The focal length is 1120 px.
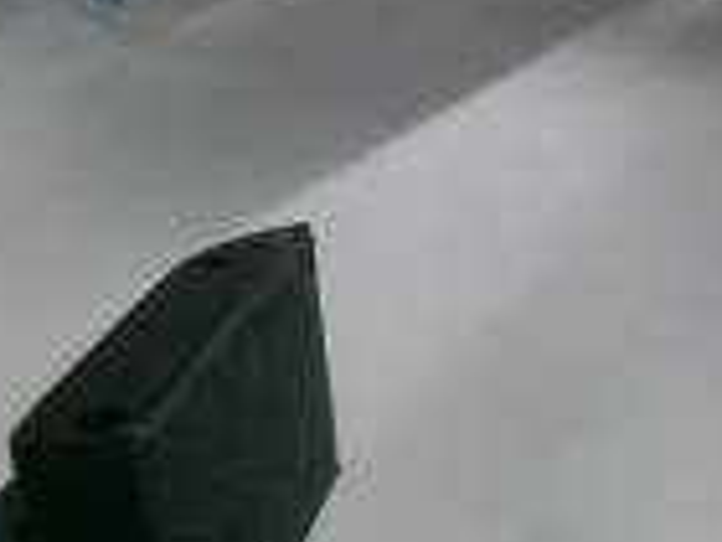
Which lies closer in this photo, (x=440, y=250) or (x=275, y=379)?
(x=275, y=379)

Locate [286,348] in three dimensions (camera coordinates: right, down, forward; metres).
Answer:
(-0.006, 0.007, 0.100)

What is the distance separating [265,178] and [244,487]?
0.120 metres

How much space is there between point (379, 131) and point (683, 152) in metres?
0.062

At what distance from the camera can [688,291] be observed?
0.665 feet

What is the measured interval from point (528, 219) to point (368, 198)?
0.029 m

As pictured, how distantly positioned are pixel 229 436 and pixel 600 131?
0.154m

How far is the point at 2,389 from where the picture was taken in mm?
177

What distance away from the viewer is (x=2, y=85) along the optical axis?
211 mm

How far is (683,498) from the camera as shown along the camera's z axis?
17.7 centimetres

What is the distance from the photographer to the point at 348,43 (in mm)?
229

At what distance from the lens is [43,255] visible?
19.1 cm

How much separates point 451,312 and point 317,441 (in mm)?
90

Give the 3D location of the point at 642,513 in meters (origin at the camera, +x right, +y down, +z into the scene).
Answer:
(0.045, 0.039, 0.175)

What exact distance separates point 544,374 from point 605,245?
33mm

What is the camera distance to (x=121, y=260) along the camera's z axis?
0.631 feet

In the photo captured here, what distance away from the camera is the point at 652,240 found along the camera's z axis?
20.9cm

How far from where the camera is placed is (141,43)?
0.221m

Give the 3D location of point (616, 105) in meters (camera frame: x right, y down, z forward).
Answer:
(0.053, -0.034, 0.229)

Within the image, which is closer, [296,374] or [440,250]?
[296,374]
